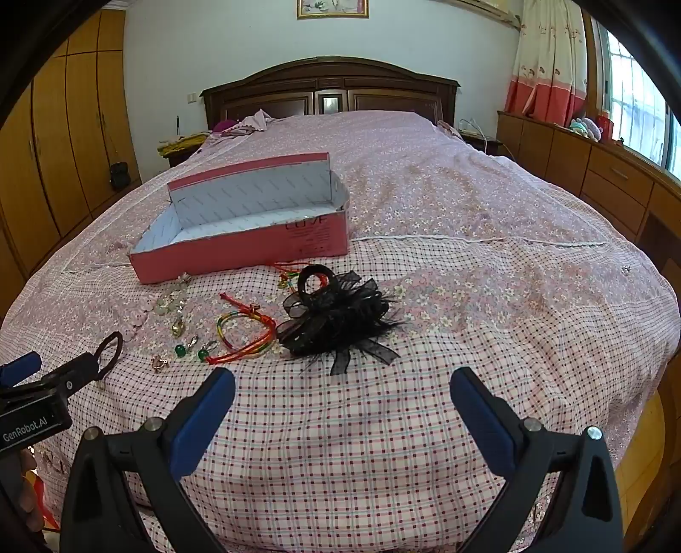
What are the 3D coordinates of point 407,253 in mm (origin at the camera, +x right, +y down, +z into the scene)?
(72, -44, 274)

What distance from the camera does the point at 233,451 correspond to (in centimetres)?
13.3

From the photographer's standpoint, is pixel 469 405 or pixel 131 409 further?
pixel 131 409

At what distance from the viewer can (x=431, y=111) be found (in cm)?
159.9

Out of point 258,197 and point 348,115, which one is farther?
point 348,115

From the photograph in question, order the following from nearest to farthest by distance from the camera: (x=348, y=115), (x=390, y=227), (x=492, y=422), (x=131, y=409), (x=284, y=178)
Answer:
(x=492, y=422) < (x=131, y=409) < (x=390, y=227) < (x=284, y=178) < (x=348, y=115)

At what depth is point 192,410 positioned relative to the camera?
2.74 inches

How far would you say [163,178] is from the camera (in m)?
0.759

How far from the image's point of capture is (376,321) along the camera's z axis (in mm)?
192

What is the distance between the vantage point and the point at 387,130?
116.3 centimetres

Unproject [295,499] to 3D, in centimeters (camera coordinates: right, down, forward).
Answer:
(-2.7, 12.1, 11.7)

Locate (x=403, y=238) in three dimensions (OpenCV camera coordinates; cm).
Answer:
(7.5, -6.9, 30.7)

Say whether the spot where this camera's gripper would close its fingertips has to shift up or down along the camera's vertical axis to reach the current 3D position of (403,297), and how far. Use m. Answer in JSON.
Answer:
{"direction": "up", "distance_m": 0.034}

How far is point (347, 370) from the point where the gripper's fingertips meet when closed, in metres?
0.044

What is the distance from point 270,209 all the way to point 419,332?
0.321m

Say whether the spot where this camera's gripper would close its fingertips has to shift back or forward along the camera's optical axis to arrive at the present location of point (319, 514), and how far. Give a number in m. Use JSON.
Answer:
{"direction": "back", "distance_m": 0.019}

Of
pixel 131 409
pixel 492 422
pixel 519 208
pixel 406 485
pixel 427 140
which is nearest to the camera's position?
pixel 492 422

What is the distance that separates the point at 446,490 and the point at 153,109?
282.9 cm

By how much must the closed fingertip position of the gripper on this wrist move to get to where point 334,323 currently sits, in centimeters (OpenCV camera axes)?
(-0.6, -1.7, 5.0)

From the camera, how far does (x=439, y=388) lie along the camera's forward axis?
6.14 inches

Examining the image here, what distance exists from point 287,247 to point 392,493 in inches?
9.39

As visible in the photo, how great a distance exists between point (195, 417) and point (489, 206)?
0.478m

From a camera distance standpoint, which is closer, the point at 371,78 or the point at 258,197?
the point at 258,197

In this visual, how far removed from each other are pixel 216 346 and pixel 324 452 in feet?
0.408

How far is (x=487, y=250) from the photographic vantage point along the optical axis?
0.293 m

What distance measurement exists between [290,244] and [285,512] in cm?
23.7

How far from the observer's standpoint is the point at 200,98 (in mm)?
1483
